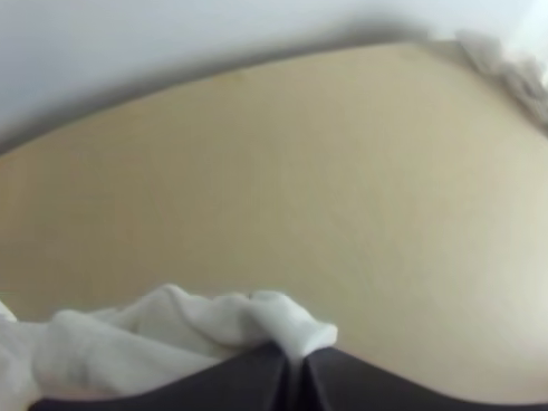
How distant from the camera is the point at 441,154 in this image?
487mm

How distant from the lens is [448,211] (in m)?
0.44

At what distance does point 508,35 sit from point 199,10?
2.966 feet

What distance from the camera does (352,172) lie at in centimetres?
45.4

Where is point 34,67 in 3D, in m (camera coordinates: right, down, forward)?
(-0.361, -0.217, 0.474)

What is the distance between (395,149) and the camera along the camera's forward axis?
48.2cm

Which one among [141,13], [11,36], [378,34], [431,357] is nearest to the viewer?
[431,357]

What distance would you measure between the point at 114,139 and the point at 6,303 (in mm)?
237

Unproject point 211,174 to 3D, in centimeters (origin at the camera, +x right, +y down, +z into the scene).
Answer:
(-7.1, -3.6, 43.5)

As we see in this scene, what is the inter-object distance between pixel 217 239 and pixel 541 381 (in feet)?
1.33

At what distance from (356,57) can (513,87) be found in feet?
0.99

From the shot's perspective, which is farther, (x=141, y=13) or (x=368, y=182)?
(x=141, y=13)

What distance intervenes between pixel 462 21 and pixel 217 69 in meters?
0.62

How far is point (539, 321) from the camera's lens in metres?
0.37

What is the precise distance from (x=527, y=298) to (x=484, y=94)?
369 millimetres

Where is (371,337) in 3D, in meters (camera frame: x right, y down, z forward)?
(0.095, 0.128, 0.351)

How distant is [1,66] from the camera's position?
0.44 m

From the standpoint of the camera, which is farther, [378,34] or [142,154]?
[378,34]

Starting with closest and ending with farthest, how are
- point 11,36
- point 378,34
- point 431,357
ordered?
point 431,357 < point 11,36 < point 378,34

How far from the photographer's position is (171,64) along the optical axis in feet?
1.99

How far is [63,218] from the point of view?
1.281 ft

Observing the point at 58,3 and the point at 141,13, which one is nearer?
the point at 58,3

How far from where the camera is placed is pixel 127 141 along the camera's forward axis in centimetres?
45.3
